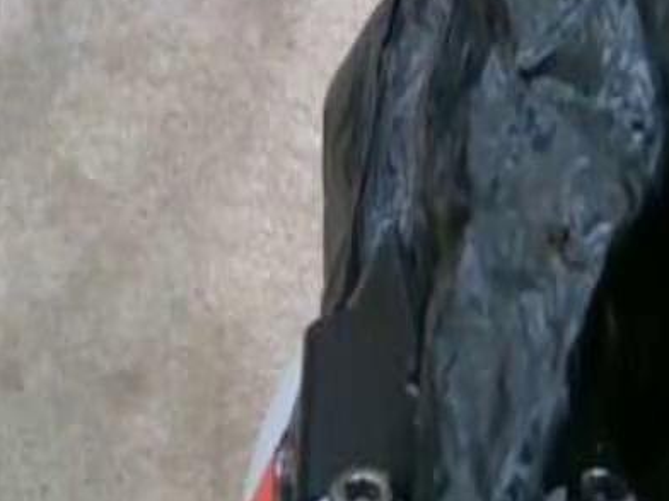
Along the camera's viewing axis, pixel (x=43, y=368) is 44 centimeters out.
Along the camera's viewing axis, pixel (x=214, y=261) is 51 centimeters out.
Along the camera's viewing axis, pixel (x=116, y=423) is 44 centimeters out.
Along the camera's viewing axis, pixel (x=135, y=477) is 42 centimeters out.
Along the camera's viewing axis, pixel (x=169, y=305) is 48 centimeters out.
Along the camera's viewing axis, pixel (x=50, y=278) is 47 centimeters out.
